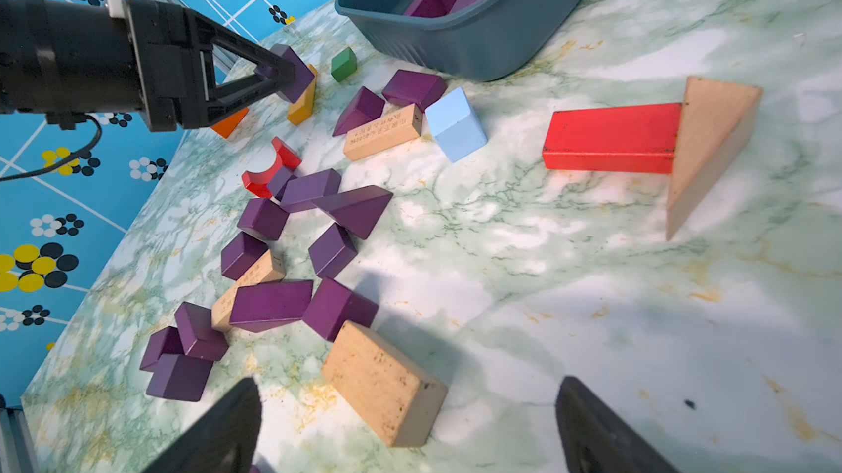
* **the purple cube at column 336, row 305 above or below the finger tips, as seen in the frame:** above
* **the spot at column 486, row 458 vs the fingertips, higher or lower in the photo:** lower
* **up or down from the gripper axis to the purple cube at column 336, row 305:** down
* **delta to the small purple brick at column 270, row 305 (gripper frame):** left by 9.9 centimetres, down by 8.6 centimetres, forward by 12.9 centimetres
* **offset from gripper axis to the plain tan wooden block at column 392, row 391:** left by 0.4 centimetres, down by 5.0 centimetres
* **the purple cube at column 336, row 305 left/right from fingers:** left by 3.8 centimetres
